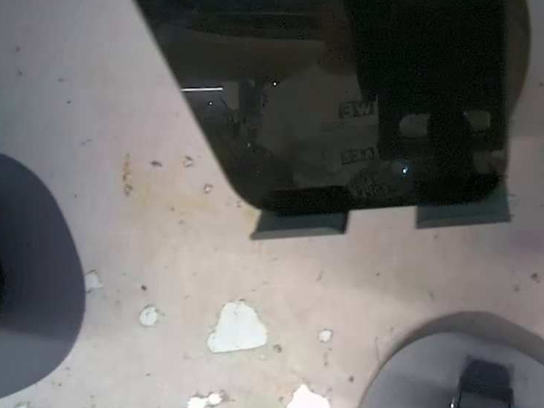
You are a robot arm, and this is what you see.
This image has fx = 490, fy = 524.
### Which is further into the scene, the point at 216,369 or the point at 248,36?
The point at 216,369

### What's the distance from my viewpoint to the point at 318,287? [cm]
18 cm

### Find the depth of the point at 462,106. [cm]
10 cm

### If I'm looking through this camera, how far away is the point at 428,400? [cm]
15 cm

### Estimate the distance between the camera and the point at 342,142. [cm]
12 cm

